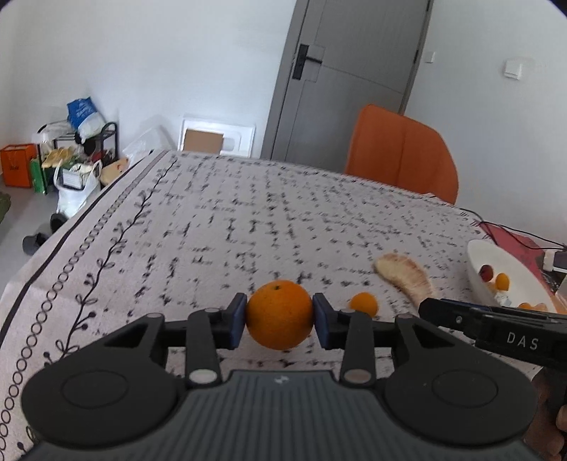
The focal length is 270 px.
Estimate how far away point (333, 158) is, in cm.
172.7
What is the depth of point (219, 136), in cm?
152.3
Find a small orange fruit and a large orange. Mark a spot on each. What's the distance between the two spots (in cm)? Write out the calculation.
Small orange fruit: at (365, 301), depth: about 20.7 cm
Large orange: at (280, 309), depth: about 12.3 cm
Offset in the image plane: about 7.2 cm
Depth offset = 20.7 - 12.3 = 8.4 cm
Distance = sqrt(offset in the image plane^2 + depth offset^2) = sqrt(7.2^2 + 8.4^2) = 11.1 cm
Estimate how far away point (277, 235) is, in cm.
28.3
